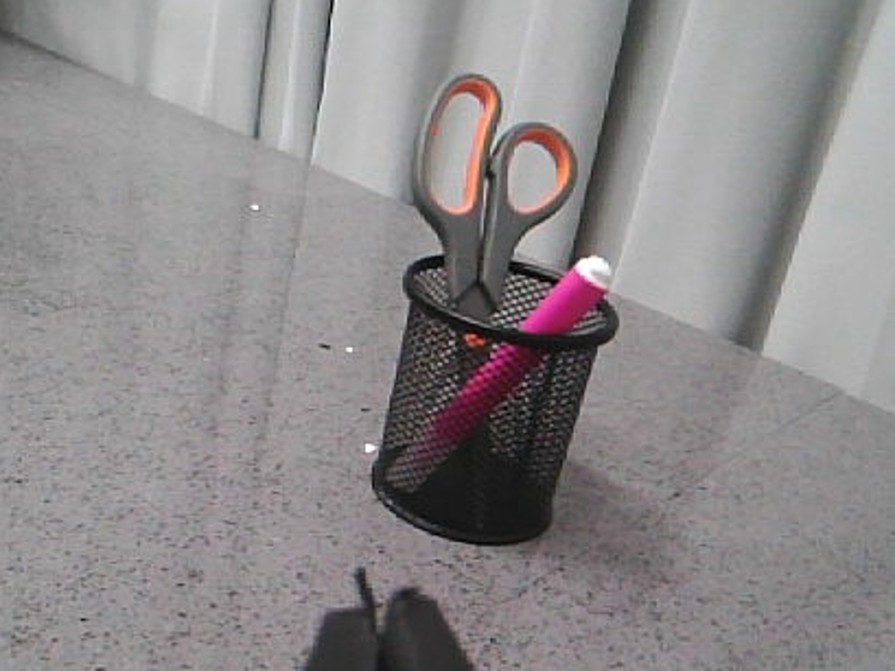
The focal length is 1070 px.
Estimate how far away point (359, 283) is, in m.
0.688
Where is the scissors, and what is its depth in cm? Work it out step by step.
Position in the image: (478, 230)
Edges: (413, 157), (526, 228)
Apparent size = √((526 - 413)² + (228 - 157)²) = 133 px
Real size ≈ 5.8 cm
Depth = focal length · real size / apparent size = 1070 · 5.8 / 133 = 46.7 cm
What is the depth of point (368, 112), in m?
0.885
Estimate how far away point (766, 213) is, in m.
0.713
